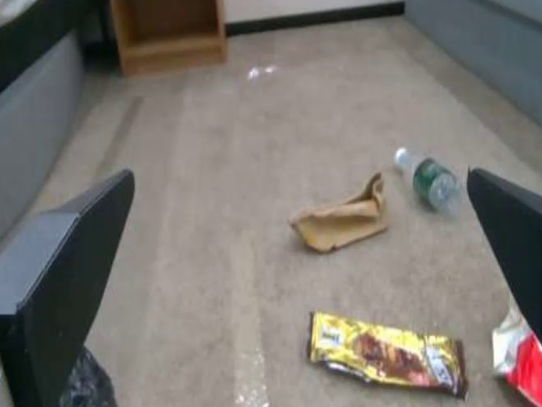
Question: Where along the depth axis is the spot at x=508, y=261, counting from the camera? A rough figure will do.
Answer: 10 centimetres

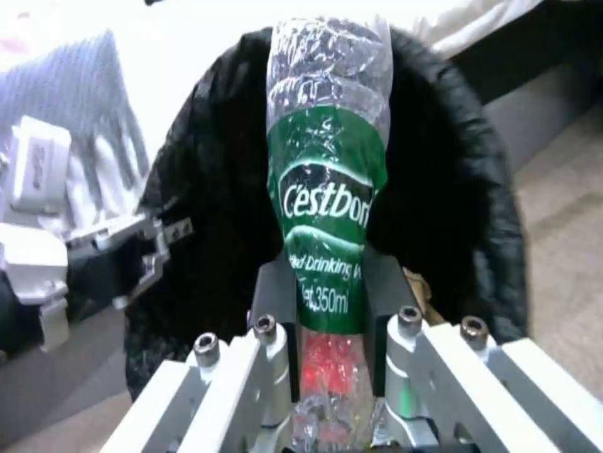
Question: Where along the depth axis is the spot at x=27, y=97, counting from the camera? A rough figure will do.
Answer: 48 centimetres

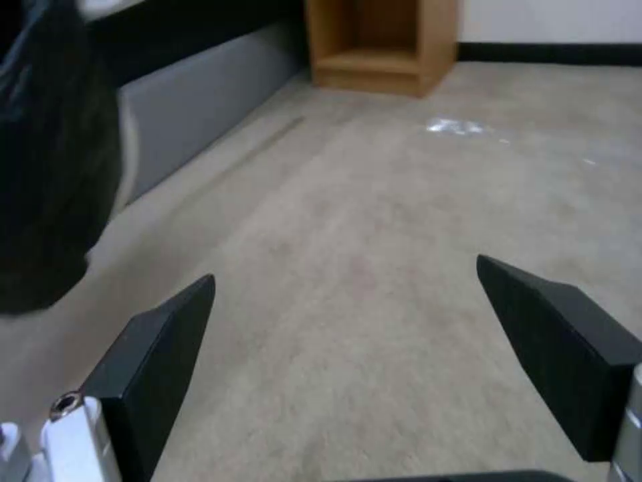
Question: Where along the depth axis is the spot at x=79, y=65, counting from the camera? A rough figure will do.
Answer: 26 centimetres

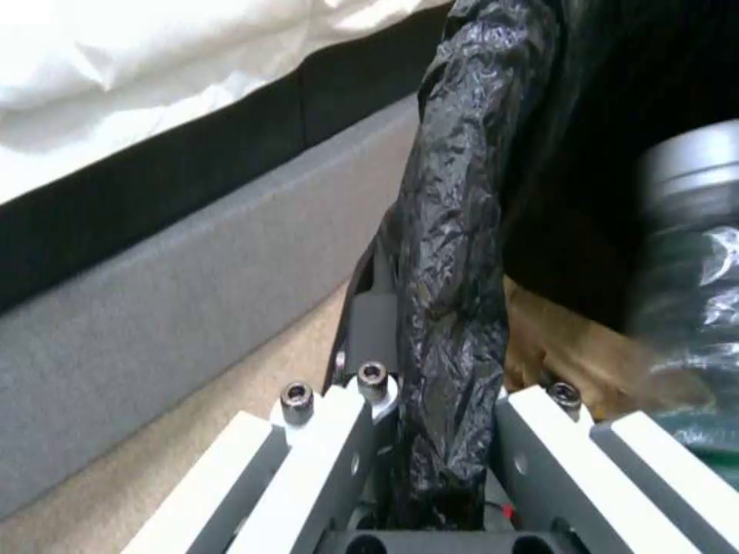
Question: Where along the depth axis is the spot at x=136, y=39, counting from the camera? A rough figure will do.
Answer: 29 centimetres

